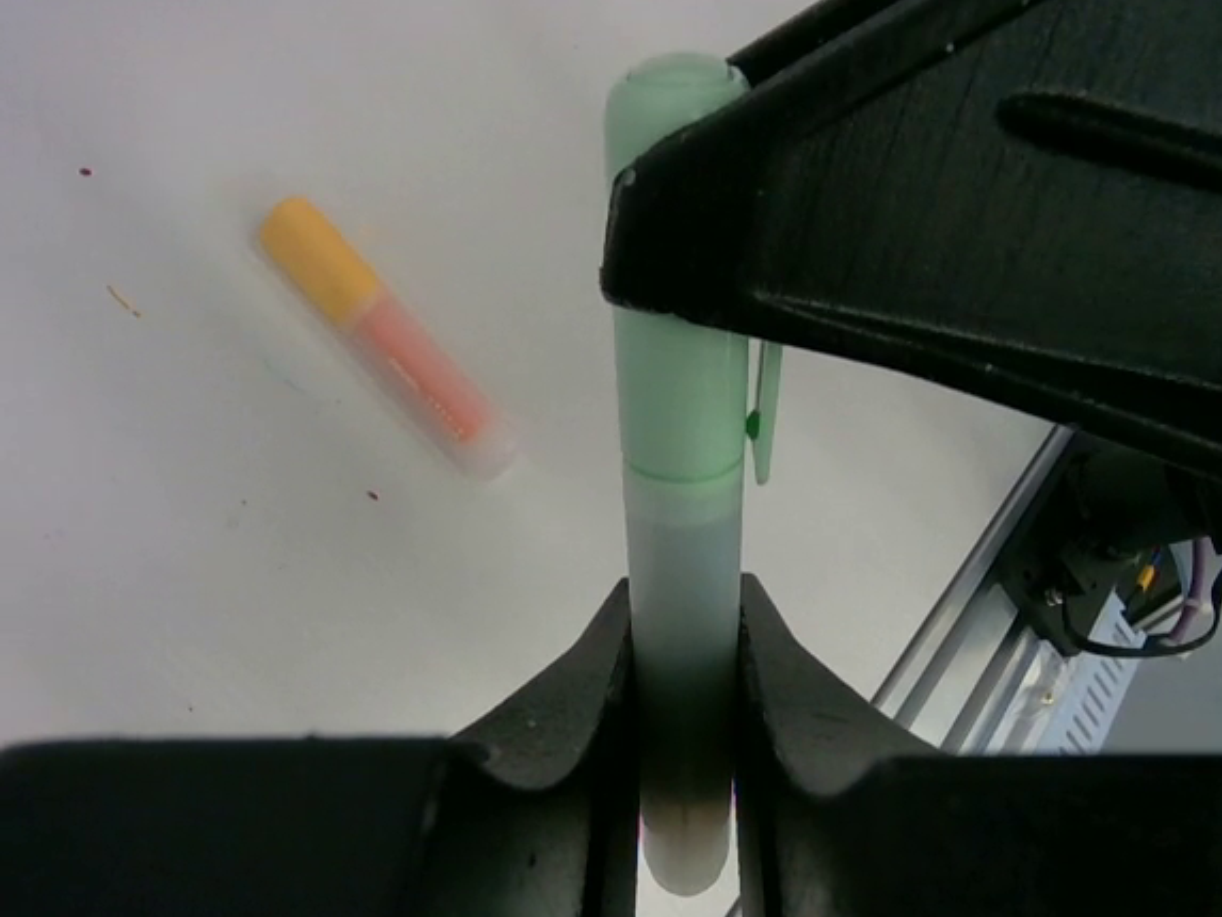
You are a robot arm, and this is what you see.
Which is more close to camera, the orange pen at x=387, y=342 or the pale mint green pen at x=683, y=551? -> The pale mint green pen.
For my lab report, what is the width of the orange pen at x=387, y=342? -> 2.3 cm.
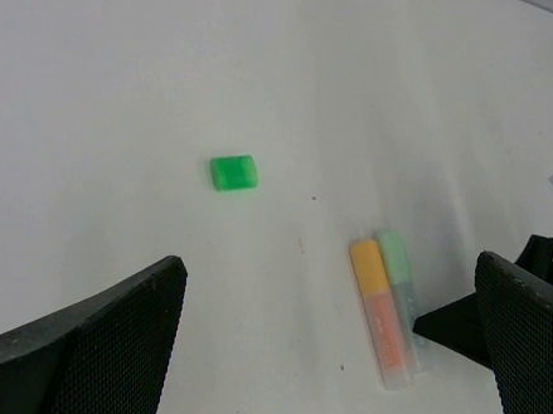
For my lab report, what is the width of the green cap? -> 3.6 cm.
